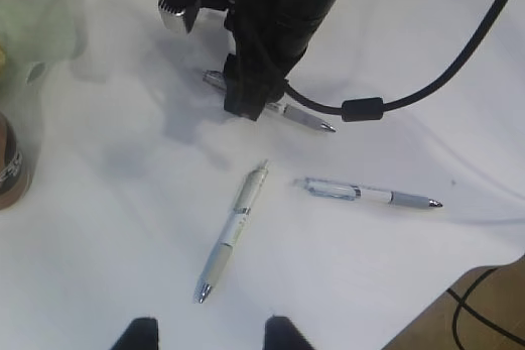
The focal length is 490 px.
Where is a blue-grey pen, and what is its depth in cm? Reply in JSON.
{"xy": [319, 188], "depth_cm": 46.6}
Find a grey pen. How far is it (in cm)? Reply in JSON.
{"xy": [255, 179], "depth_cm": 45.2}
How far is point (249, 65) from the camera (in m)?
0.371
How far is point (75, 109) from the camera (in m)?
0.449
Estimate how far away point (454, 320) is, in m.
1.218
